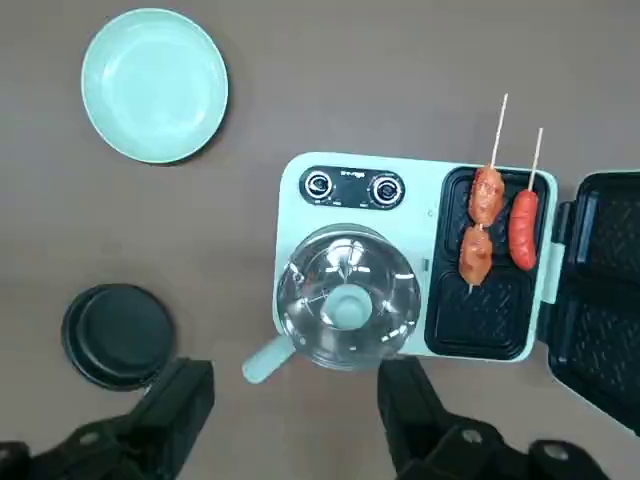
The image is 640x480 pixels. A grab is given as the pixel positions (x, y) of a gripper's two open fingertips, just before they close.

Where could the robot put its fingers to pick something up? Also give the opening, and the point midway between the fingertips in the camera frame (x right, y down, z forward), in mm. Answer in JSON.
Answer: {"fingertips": [[444, 240], [504, 242]], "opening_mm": 77, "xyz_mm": [195, -4, 496]}

